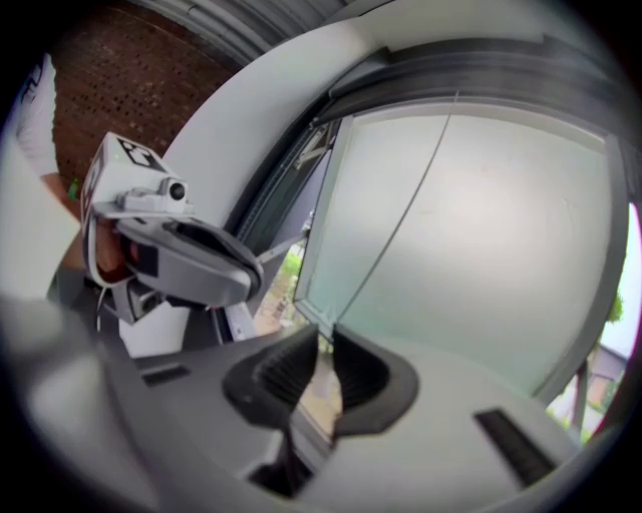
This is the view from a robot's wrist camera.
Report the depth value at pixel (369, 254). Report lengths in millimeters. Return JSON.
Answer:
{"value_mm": 407}
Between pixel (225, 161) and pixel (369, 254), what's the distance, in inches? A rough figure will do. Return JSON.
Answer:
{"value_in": 19}
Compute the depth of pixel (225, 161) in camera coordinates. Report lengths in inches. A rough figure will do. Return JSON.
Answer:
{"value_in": 13}
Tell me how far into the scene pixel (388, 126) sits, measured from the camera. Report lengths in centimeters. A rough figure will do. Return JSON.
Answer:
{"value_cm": 37}
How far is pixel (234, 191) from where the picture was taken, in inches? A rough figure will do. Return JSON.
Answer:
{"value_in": 15}
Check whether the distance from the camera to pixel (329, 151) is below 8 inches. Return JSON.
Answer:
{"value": false}
